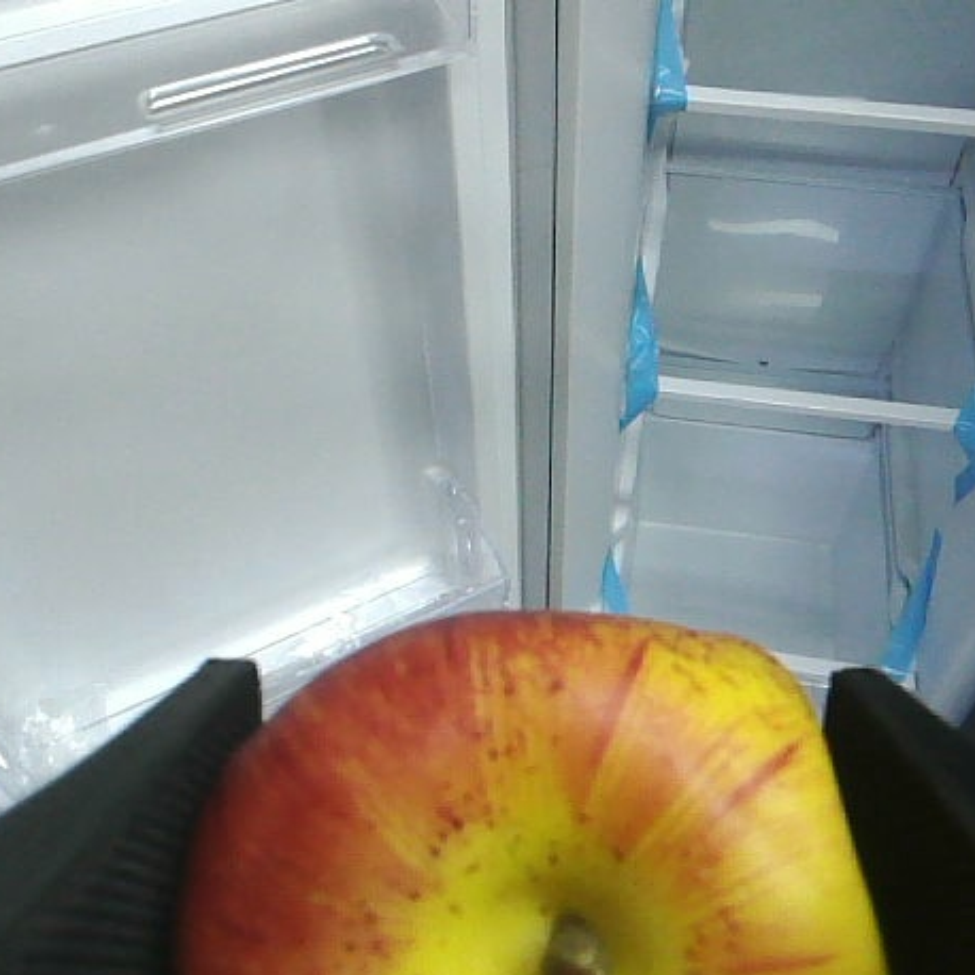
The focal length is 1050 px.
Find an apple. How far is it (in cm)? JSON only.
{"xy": [516, 818], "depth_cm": 9.0}
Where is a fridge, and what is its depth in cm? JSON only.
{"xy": [307, 328], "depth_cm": 49.4}
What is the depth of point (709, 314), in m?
1.25
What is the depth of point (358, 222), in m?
0.47
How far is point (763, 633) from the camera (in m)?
1.31
